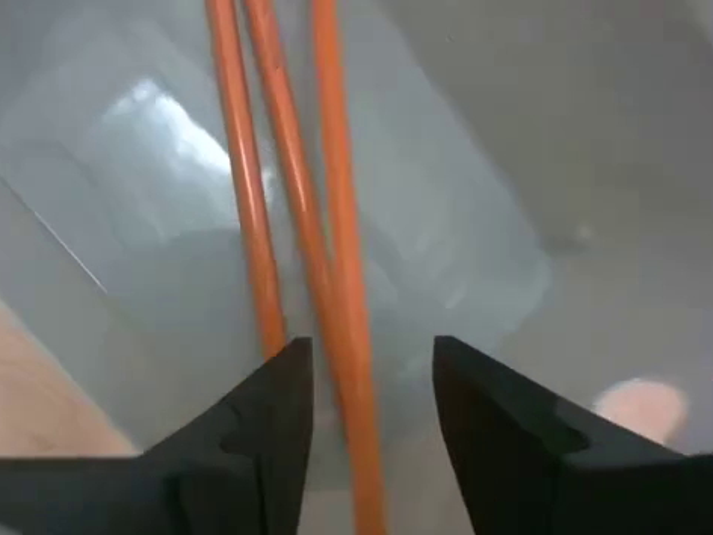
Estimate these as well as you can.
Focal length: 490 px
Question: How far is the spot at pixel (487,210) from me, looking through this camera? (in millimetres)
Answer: 168 mm

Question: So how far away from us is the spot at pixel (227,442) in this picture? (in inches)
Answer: 2.4 in

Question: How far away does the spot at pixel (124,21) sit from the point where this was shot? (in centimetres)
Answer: 13.7 cm

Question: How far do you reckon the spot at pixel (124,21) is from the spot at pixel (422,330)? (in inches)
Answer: 5.1 in

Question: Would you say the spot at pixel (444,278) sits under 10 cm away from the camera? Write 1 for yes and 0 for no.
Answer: 0

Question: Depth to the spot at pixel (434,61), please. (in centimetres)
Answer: 15.9 cm

